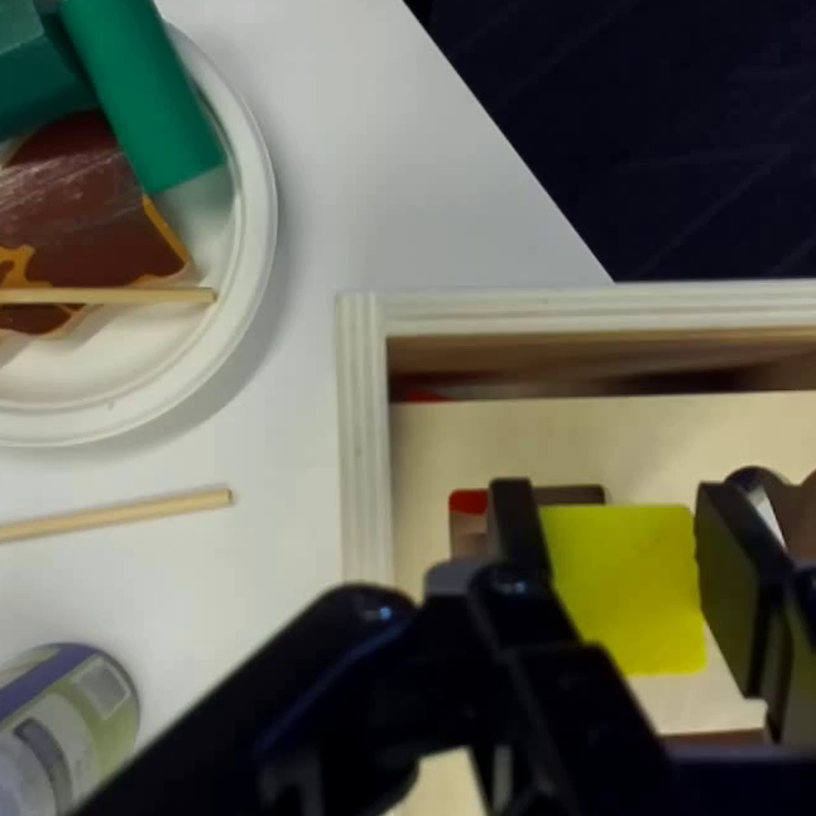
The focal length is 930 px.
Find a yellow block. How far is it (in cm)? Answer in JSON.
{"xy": [627, 594], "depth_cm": 17.0}
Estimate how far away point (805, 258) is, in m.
1.205
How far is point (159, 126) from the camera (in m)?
0.289
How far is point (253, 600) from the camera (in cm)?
32.1
